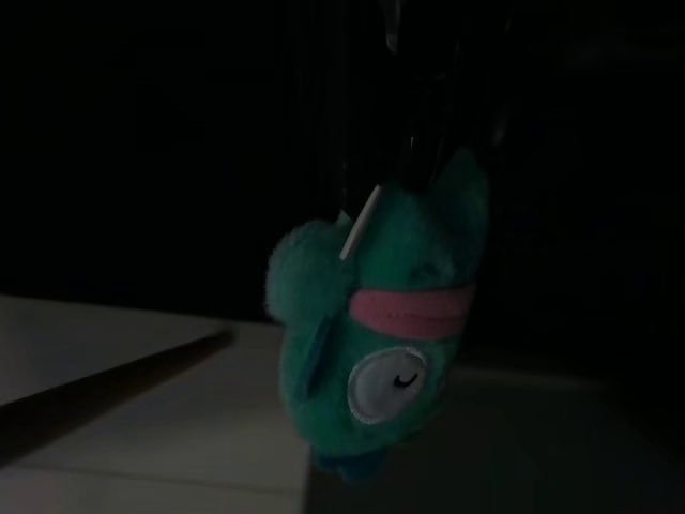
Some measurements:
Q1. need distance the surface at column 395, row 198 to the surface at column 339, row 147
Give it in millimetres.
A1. About 15 millimetres

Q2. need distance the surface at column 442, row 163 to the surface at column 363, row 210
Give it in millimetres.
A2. About 18 millimetres

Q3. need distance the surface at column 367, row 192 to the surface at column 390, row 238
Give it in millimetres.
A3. About 11 millimetres

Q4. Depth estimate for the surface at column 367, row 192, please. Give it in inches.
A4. About 3.4 inches

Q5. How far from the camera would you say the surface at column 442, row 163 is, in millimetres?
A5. About 82 millimetres

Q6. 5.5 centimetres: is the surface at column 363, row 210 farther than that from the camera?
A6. Yes

